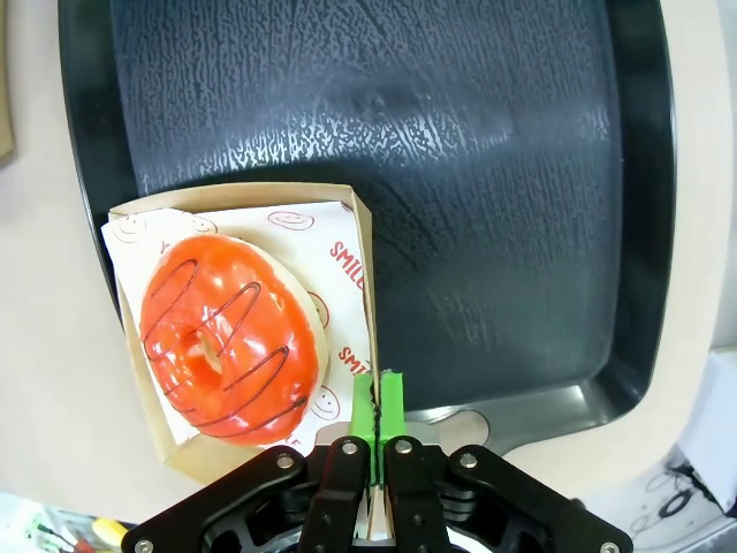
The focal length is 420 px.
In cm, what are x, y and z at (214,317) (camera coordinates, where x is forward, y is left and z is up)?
(13.6, 5.3, -1.1)

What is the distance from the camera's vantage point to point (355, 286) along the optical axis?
0.149 meters

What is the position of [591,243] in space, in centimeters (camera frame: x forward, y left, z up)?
(20.0, -11.7, 2.2)

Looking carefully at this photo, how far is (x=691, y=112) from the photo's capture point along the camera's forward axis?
17.4 centimetres

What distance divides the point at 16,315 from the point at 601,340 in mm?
394

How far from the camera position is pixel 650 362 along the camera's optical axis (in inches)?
7.89

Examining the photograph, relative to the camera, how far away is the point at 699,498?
160.9cm

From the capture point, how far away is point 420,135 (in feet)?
0.591

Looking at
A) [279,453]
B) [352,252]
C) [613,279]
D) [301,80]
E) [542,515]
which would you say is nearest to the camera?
[542,515]

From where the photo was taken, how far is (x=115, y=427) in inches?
10.19

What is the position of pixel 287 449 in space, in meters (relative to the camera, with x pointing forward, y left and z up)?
(0.100, 0.021, -0.042)

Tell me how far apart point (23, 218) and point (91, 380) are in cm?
12.1

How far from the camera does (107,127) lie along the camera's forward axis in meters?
0.170

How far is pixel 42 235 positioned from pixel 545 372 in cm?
32.1

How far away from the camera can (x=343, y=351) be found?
15.6 centimetres

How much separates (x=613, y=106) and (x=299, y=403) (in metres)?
0.200

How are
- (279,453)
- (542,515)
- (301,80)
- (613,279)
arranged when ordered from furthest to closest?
(613,279) > (301,80) > (279,453) > (542,515)

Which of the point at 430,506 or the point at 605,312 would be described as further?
the point at 605,312

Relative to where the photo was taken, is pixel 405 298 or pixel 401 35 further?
pixel 405 298

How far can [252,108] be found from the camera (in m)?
0.175

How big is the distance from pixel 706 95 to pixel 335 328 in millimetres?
248

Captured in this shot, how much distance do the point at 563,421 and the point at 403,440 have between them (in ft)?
0.542
